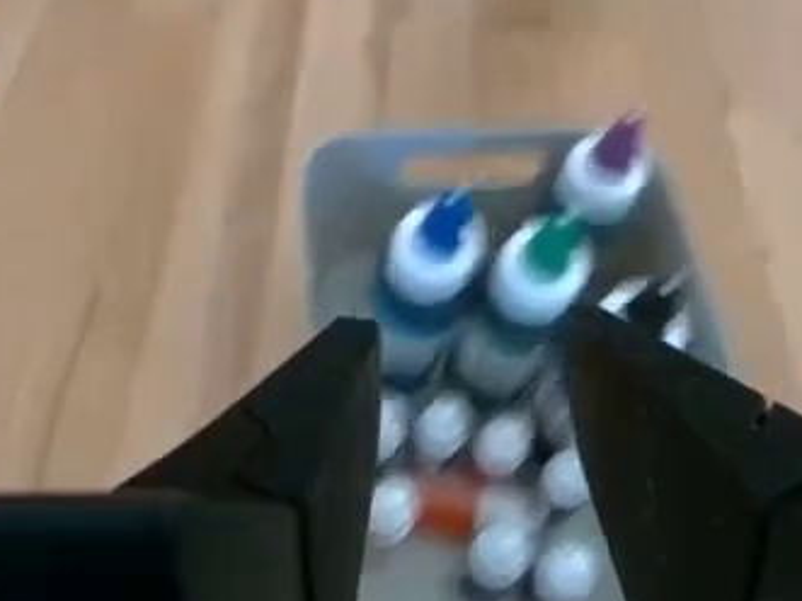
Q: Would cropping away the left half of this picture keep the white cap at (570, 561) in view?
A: yes
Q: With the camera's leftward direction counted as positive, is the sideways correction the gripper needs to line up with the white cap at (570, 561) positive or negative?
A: negative
